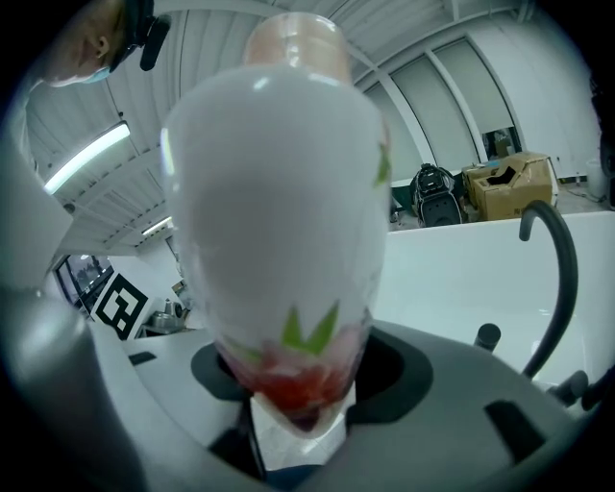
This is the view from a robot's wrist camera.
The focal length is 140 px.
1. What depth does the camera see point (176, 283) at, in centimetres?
416.9 cm.
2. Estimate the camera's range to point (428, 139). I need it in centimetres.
182.4 cm.
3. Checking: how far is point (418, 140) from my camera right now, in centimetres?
192.5 cm.
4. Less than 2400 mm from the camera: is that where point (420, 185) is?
Yes.
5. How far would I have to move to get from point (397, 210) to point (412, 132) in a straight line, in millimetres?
1558 mm.
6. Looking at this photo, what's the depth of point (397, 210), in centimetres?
264.7 cm.
